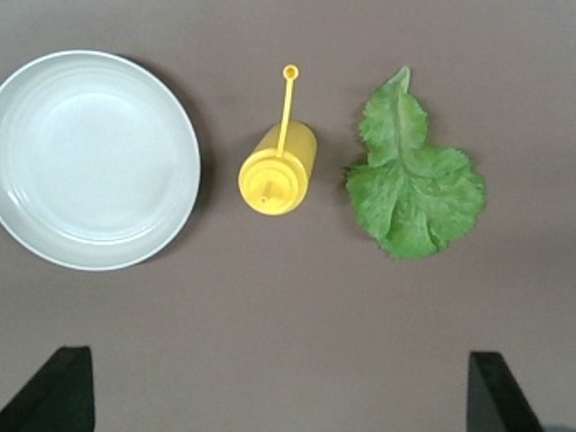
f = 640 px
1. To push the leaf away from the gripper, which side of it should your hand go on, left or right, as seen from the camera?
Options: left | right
left
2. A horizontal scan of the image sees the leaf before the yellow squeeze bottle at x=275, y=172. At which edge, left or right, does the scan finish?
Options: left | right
left
